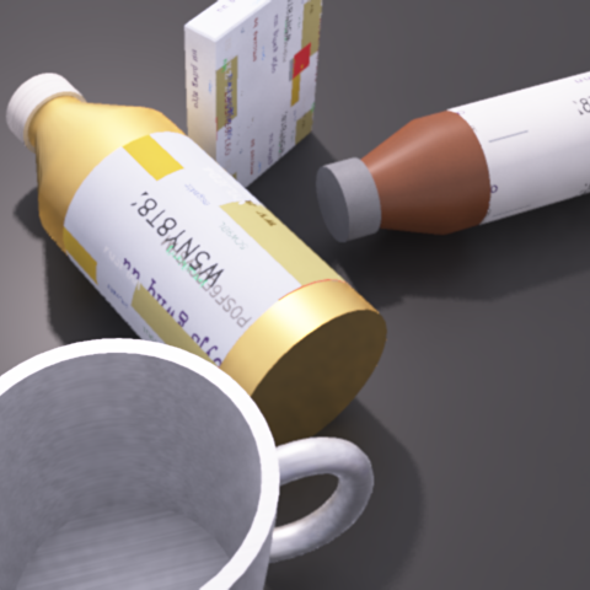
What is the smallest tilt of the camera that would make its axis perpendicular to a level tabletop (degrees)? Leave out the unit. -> 40
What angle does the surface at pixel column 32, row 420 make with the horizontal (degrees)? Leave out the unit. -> 88
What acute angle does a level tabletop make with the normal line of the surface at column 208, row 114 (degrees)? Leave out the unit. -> 0
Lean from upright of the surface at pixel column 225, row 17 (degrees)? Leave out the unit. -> 90
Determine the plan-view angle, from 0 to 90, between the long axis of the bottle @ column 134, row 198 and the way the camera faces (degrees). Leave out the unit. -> 42
